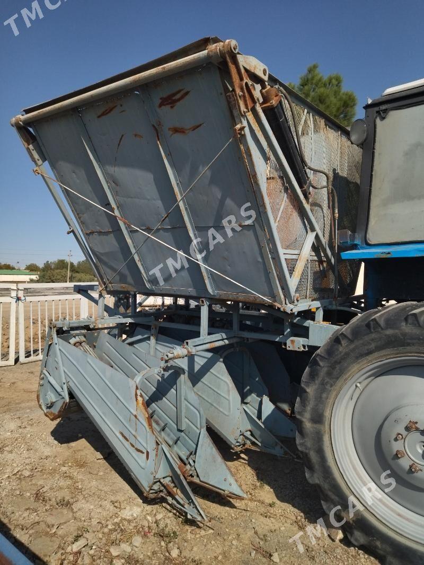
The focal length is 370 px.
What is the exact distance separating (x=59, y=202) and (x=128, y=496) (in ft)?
9.20

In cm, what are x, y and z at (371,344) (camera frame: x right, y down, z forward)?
(97, 37, 223)

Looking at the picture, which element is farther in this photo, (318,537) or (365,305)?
(365,305)

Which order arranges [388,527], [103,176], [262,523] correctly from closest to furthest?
[388,527]
[262,523]
[103,176]

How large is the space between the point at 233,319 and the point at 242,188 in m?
1.29

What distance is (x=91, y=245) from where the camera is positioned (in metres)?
3.93

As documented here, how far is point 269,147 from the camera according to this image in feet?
8.33

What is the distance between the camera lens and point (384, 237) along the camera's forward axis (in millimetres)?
2584

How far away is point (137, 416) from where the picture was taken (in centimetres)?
273

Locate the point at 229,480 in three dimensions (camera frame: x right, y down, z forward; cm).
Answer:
(13, 145, 270)

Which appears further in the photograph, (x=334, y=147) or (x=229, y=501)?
(x=334, y=147)

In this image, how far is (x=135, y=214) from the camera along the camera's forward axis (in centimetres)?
329

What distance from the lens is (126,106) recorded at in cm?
280

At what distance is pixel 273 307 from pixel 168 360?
3.07 ft

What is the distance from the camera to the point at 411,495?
2182 mm

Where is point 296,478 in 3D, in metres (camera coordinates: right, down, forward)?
(0.71, 1.66, 3.14)

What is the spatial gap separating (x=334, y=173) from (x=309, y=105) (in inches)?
24.8

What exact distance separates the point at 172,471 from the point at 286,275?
166 cm

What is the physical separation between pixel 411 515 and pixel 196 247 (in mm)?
2282

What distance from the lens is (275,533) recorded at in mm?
2512

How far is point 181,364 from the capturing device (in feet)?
10.9

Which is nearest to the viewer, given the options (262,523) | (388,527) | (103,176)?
(388,527)

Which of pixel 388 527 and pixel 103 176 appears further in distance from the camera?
pixel 103 176
